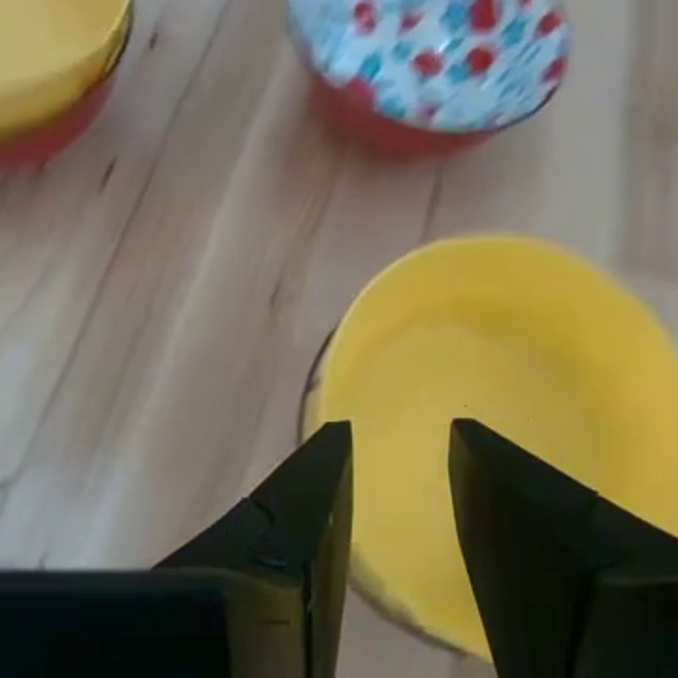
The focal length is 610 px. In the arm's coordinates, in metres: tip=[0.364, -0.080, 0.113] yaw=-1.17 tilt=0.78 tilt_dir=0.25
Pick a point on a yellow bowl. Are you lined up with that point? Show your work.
Yellow bowl: at (494, 336)
Spot straight below the gripper: (329, 537)
Gap right in the picture ≈ 0.054 m
Gap up in the picture ≈ 0.065 m
Picture right, in the arm's axes = (cos(yaw), sin(yaw)) = (cos(-1.17), sin(-1.17)) = (0.390, -0.921)
Picture up, in the arm's axes = (-sin(yaw), cos(yaw)) = (0.921, 0.390)
Move = gap right * picture right + gap up * picture up = 0.054 * (0.390, -0.921) + 0.065 * (0.921, 0.390) = (0.081, -0.024) m
Goal = tip + move = (0.364, -0.080) + (0.081, -0.024) = (0.445, -0.104) m
Distance to move = sqrt(0.081^2 + (-0.024)^2) = 0.084 m
Lined up (within 0.02 m)? 0.084 >= 0.02, so no
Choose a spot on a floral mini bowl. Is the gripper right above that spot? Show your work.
Floral mini bowl: at (435, 68)
Spot straight below the gripper: (329, 537)
Gap right in the picture ≈ 0.047 m
Gap up in the picture ≈ 0.218 m
Picture right, in the arm's axes = (cos(yaw), sin(yaw)) = (cos(-1.17), sin(-1.17)) = (0.390, -0.921)
Picture up, in the arm's axes = (-sin(yaw), cos(yaw)) = (0.921, 0.390)
Move = gap right * picture right + gap up * picture up = 0.047 * (0.390, -0.921) + 0.218 * (0.921, 0.390) = (0.219, 0.042) m
Goal = tip + move = (0.364, -0.080) + (0.219, 0.042) = (0.583, -0.038) m
Distance to move = sqrt(0.219^2 + 0.042^2) = 0.223 m
Lined up (within 0.02 m)? 0.223 >= 0.02, so no
